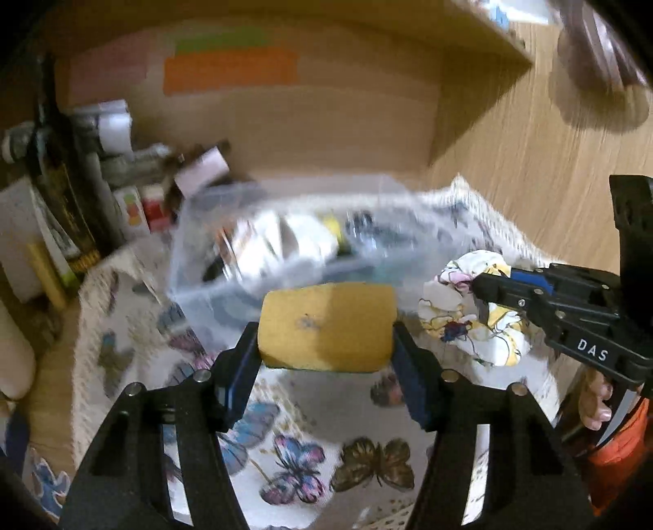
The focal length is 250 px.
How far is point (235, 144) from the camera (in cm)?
34.5
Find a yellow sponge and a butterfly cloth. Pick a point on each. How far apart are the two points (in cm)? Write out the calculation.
Yellow sponge: at (329, 328), depth ≈ 10.7 cm
Butterfly cloth: at (294, 453), depth ≈ 12.6 cm
Offset across the image ≈ 9.5 cm
Depth offset = 12.6 - 10.7 = 1.9 cm
Total distance = sqrt(offset across the image^2 + depth offset^2) = sqrt(9.5^2 + 1.9^2) = 9.7 cm
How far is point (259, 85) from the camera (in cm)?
29.9
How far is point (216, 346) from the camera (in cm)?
17.9
